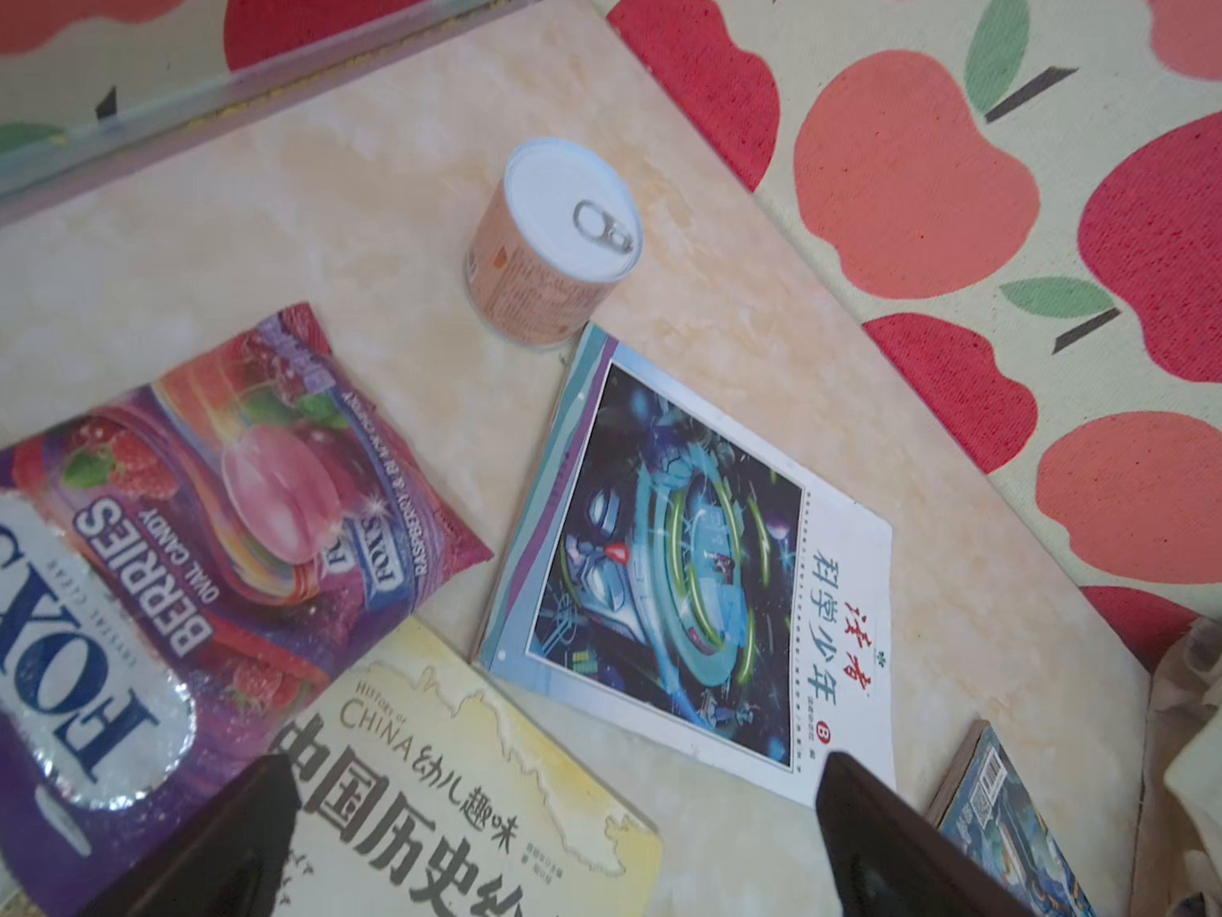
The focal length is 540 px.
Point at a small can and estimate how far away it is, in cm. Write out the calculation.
Location: (554, 237)
Edge pixels: (482, 213), (623, 280)
Size in pixels = sqrt((623 - 482)^2 + (280 - 213)^2) = 156 px
Actual size: about 7.4 cm
Depth = focal length * actual size / size in pixels = 540 * 7.4 / 156 = 25.6 cm
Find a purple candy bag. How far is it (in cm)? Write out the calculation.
Location: (110, 564)
Edge pixels: (32, 437), (276, 731)
Size in pixels = sqrt((276 - 32)^2 + (731 - 437)^2) = 382 px
Actual size: about 11.6 cm
Depth = focal length * actual size / size in pixels = 540 * 11.6 / 382 = 16.4 cm
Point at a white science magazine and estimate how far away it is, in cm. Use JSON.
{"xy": [679, 564], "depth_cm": 29.5}
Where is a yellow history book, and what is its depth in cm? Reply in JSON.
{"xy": [462, 814], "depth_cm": 21.4}
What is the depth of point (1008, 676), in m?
0.405
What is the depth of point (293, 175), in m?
0.269
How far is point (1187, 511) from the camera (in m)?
0.452
